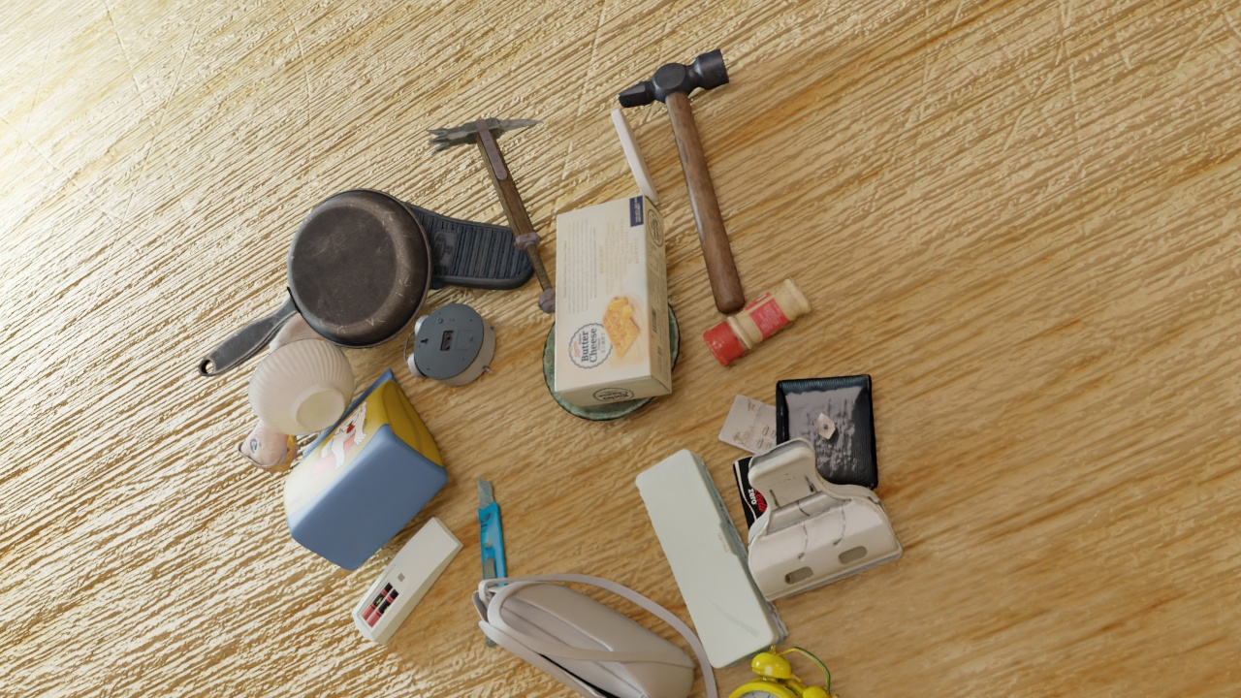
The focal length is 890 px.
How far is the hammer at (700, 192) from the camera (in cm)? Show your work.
Edge pixels: (637, 82), (744, 306)
Actual span across the view: about 27.3 cm
Apparent span = sqrt((744 - 637)^2 + (306 - 82)^2) = 248 px
Distance = focal length * actual span / apparent span = 890 * 27.3 / 248 = 98.0 cm
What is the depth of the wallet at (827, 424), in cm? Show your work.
Edge pixels: (834, 376), (834, 483)
Actual span across the view: about 9.9 cm
Apparent span = 483 - 376 = 107 px
Distance = focal length * actual span / apparent span = 890 * 9.9 / 107 = 82.3 cm
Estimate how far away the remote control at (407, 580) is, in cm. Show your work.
Edge pixels: (448, 527), (362, 635)
Actual span across the view: about 14.9 cm
Apparent span = sqrt((448 - 362)^2 + (635 - 527)^2) = 138 px
Distance = focal length * actual span / apparent span = 890 * 14.9 / 138 = 96.1 cm
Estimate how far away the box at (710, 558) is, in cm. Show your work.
Edge pixels: (658, 462), (753, 655)
Actual span across the view: about 20.1 cm
Apparent span = sqrt((753 - 658)^2 + (655 - 462)^2) = 215 px
Distance = focal length * actual span / apparent span = 890 * 20.1 / 215 = 83.2 cm
